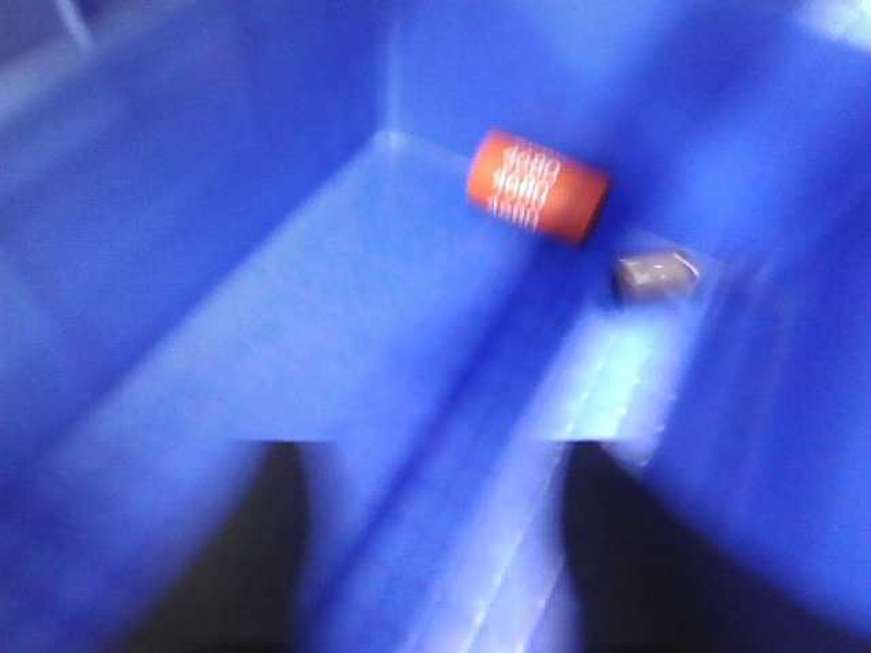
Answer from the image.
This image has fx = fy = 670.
Q: Estimate the cylindrical capacitor's real width, not how big it looks in the image. Answer in metres. Return JSON.
A: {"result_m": 0.048}
Q: How long is the cylindrical capacitor, measured along its longest visible side in metres? Return JSON.
A: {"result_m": 0.085}
Q: what is distance between the blue bin and the cylindrical capacitor
Answer in metres. Return JSON.
A: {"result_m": 0.200}
Q: Which is closer to where the photo was taken from, the blue bin or the cylindrical capacitor? Return JSON.
A: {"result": "blue bin"}
